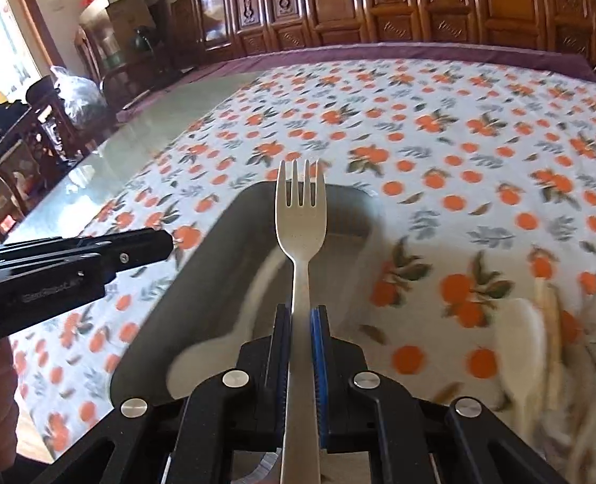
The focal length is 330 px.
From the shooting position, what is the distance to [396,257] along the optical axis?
24.7 cm

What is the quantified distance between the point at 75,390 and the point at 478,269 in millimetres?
364

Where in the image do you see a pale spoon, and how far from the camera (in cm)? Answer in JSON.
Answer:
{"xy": [523, 340], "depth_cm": 16.4}

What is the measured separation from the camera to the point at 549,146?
28.4 centimetres

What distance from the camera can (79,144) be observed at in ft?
3.972

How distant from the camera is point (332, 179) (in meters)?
0.339

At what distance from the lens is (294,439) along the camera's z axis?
0.292 ft

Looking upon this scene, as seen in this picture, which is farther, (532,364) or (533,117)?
(533,117)

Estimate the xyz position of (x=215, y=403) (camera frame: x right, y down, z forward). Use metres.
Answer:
(-0.019, 0.037, 0.068)

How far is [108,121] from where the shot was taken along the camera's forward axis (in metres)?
1.506

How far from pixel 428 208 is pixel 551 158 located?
0.574 ft

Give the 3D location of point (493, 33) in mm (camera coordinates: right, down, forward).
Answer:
(695, -736, 827)

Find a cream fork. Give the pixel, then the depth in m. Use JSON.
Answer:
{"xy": [301, 218], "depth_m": 0.160}

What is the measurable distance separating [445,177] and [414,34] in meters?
1.054

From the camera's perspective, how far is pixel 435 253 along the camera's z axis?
238 millimetres

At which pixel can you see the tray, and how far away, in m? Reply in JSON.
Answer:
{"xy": [186, 292], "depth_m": 0.226}

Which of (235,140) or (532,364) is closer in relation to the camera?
(532,364)

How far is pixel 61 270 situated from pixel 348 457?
6.81 inches

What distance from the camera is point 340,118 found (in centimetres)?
43.1

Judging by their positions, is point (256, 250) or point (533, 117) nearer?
point (256, 250)
